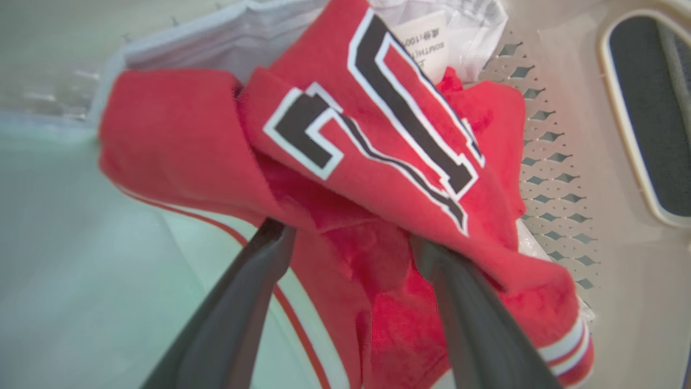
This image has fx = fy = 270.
[request] what depth is the point at (148,277) at
[meters] Answer in JSON.
[reply] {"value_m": 0.115}
[request] The point at (628,156): less than 0.3 m from camera? Answer in JSON.
[reply] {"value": true}
[request] How far do you reckon the point at (216,266) is from the point at (583,71)? [meters] Answer in JSON.
[reply] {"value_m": 0.191}
[request] Camera distance of the point at (451,58)? [meters] Answer in JSON.
[reply] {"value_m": 0.128}
[request] What is the distance between the camera and the point at (216,266)? [meters] Answer in JSON.
[reply] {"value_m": 0.125}
[request] Measure the straight-line distance from the point at (148,277) to the point at (494,19). [meters] Answer in JSON.
[reply] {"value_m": 0.197}
[request] Determine whether the point at (583,71) is located at a distance greater than 0.2 m from the camera. Answer in JSON.
[reply] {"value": false}
[request] I'd like the distance from the camera to the point at (494,19). [meters] Answer in JSON.
[reply] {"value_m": 0.119}
